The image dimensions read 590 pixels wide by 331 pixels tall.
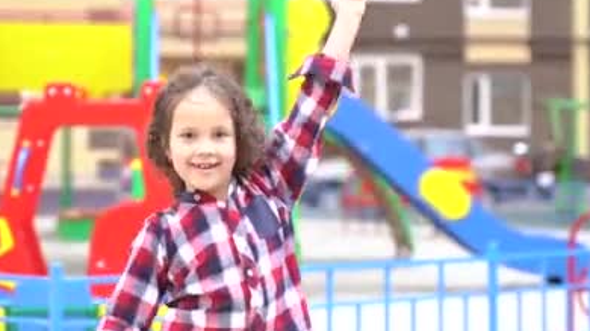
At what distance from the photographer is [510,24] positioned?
34.4 metres

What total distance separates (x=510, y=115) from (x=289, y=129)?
30667 millimetres

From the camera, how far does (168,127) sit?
3841mm

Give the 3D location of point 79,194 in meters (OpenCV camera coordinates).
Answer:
(-2.88, 0.38, 33.17)

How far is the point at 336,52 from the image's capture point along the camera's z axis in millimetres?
4096

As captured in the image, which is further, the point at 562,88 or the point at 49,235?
the point at 562,88

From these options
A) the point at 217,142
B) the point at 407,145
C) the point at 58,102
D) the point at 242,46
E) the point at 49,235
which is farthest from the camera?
the point at 242,46

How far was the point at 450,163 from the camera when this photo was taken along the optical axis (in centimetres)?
2389

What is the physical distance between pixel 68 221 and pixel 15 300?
14.6 m

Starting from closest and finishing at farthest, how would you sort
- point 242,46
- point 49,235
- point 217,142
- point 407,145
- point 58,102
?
1. point 217,142
2. point 58,102
3. point 407,145
4. point 49,235
5. point 242,46

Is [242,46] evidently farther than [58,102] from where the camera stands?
Yes

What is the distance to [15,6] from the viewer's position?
32148mm

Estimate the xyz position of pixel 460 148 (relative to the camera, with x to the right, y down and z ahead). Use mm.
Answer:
(1970, -198, 29442)

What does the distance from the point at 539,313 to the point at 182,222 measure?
9956 mm

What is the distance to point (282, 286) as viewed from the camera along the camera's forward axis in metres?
3.89

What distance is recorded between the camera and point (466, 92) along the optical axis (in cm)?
3435

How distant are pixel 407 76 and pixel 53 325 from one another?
27.6 m

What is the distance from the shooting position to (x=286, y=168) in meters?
4.07

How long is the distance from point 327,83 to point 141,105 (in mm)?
8445

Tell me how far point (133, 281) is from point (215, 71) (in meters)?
0.35

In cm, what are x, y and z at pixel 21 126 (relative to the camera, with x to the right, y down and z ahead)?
(-136, -20, 1239)

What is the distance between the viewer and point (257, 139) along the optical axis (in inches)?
153

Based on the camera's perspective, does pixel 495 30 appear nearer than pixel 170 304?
No
